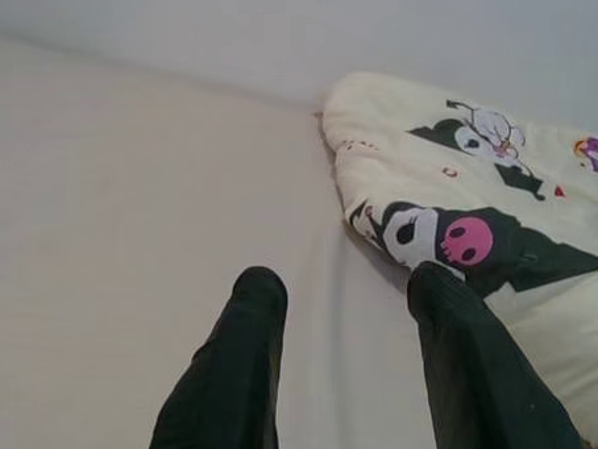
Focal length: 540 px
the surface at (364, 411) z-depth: 36.1cm
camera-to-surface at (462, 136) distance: 76.7cm
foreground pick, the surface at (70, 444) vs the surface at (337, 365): the surface at (70, 444)
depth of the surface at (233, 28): 83.9cm
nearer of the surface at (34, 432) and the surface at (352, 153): the surface at (34, 432)
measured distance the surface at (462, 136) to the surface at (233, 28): 39.2cm
